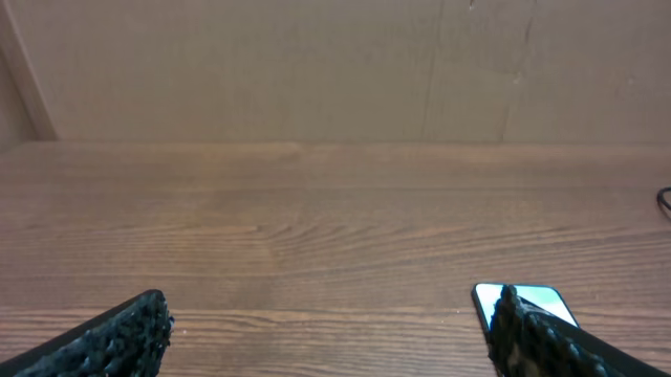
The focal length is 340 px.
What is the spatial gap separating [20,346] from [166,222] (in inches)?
6.62

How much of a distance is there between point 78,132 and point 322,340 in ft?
1.999

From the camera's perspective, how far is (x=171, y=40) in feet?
1.739

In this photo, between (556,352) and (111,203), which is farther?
(111,203)

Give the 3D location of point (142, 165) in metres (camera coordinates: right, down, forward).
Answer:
(-0.306, -0.038, 0.531)

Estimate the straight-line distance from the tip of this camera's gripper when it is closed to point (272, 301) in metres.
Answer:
0.227

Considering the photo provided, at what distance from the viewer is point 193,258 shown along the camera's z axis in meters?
0.352

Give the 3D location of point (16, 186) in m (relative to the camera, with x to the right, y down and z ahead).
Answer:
(-0.452, -0.004, 0.475)

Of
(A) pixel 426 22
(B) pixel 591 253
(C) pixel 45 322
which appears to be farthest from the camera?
(A) pixel 426 22

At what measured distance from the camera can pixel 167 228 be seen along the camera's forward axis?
15.53 inches

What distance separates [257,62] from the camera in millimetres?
548

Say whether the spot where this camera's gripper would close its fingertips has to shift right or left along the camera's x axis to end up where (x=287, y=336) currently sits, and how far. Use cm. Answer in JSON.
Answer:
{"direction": "left", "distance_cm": 3.9}

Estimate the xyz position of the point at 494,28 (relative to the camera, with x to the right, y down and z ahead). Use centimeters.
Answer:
(24.6, -25.3, 53.0)

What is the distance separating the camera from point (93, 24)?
1.702 feet

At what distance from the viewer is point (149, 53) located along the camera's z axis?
54.0cm

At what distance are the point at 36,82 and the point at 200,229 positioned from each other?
0.446 m

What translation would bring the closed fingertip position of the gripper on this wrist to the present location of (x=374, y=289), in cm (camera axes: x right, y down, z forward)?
(3.6, 5.9, 22.2)

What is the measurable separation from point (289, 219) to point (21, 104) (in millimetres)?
547

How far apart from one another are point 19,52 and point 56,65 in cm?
5.3

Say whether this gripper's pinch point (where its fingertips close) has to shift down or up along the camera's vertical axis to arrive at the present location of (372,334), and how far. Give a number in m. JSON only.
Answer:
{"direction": "down", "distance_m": 0.084}

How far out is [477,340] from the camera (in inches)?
10.70

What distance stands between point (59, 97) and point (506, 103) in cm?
76.9

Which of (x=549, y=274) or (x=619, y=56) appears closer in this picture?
(x=549, y=274)

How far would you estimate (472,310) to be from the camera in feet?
0.978

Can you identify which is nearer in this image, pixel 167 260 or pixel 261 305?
pixel 261 305

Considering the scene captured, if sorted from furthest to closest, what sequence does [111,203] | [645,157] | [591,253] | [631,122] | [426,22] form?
[631,122] → [645,157] → [426,22] → [111,203] → [591,253]

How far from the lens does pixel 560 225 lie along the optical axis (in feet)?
1.331
